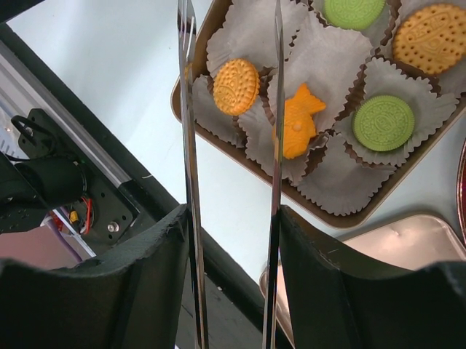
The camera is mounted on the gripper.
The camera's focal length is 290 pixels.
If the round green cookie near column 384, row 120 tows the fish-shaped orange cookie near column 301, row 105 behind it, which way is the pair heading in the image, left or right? right
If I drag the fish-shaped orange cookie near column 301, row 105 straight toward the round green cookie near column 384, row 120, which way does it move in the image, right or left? right
